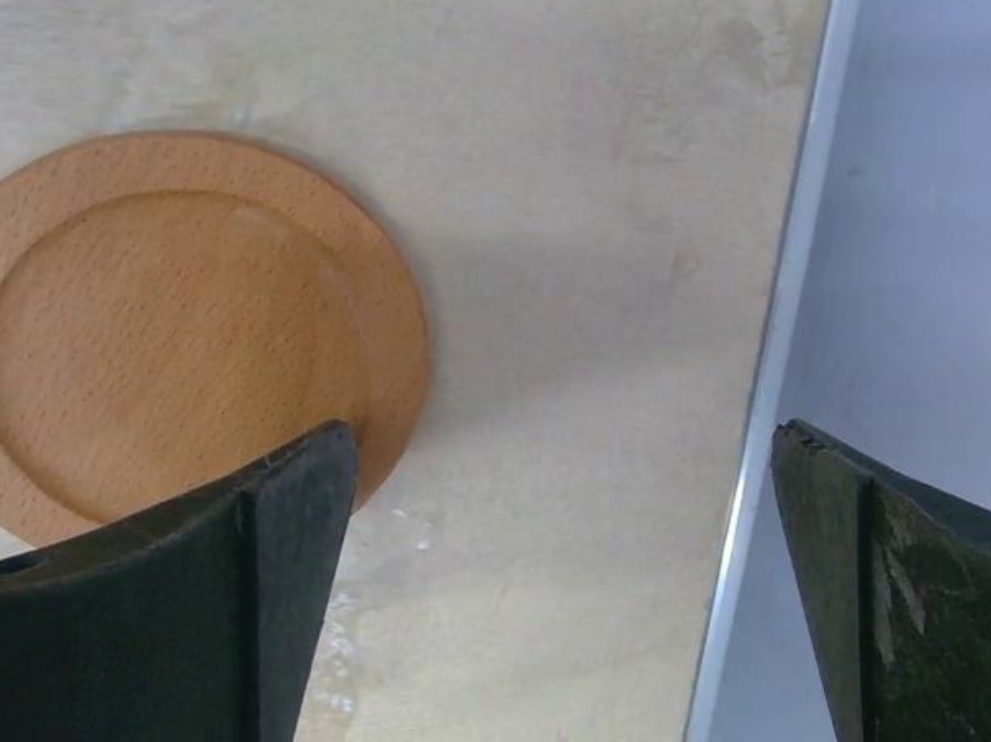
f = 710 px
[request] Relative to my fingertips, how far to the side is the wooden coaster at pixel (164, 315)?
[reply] left 7.6 cm
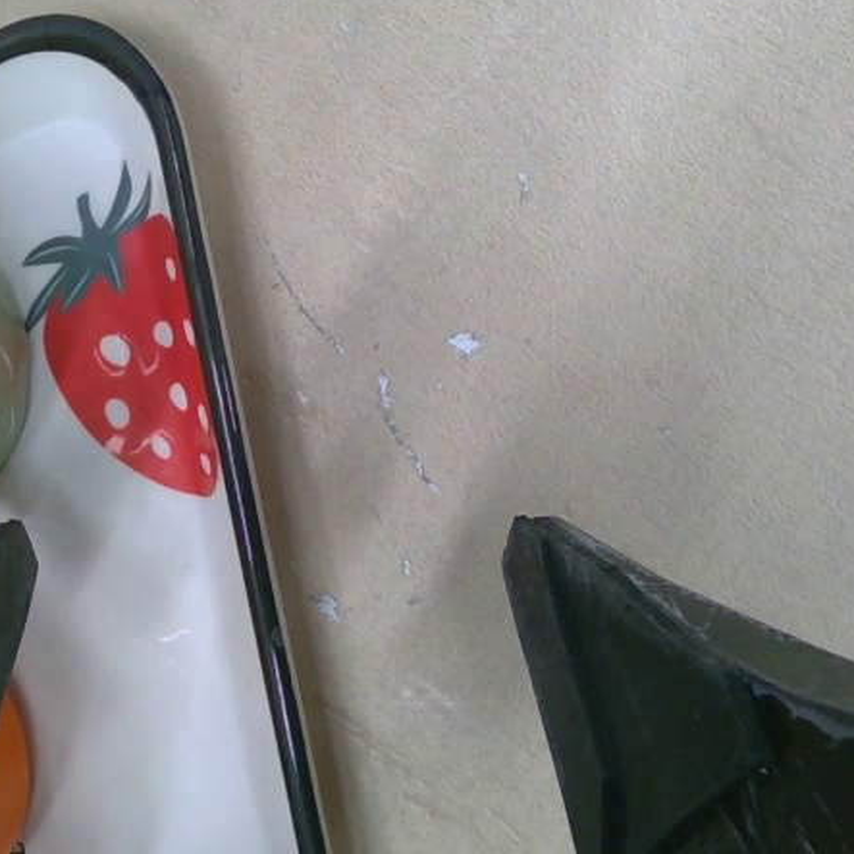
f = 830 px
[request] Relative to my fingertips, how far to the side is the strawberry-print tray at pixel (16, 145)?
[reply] left 7.4 cm
